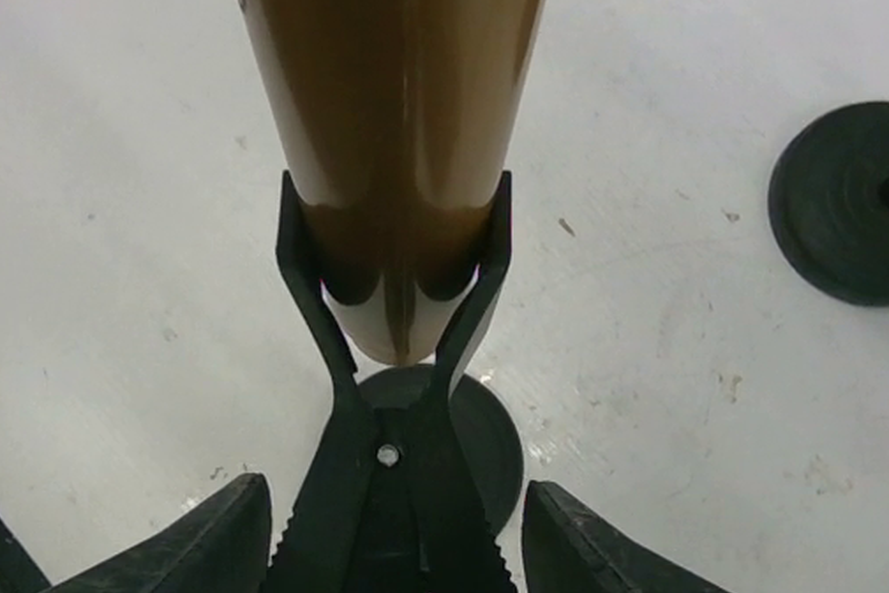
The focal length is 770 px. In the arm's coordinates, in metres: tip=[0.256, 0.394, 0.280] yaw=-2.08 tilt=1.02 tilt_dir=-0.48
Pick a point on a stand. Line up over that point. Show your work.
Stand: pixel (406, 500)
Going straight down, the gripper lands at: (393, 487)
Error right in the image ≈ 0.004 m
Error up in the image ≈ -0.003 m
Image right, in the arm's axes = (cos(yaw), sin(yaw)) = (cos(-2.08), sin(-2.08)) = (-0.487, -0.873)
Image up, in the arm's axes = (-sin(yaw), cos(yaw)) = (0.873, -0.487)
Move = error right × image right + error up × image up = 0.004 × (-0.487, -0.873) + (-0.003) × (0.873, -0.487) = (-0.005, -0.002) m
Target = tip + move = (0.256, 0.394) + (-0.005, -0.002) = (0.251, 0.392) m
Distance to move = √((-0.005)² + (-0.002)²) = 0.005 m
Lined up already (within 0.02 m)? 0.005 < 0.02, so yes
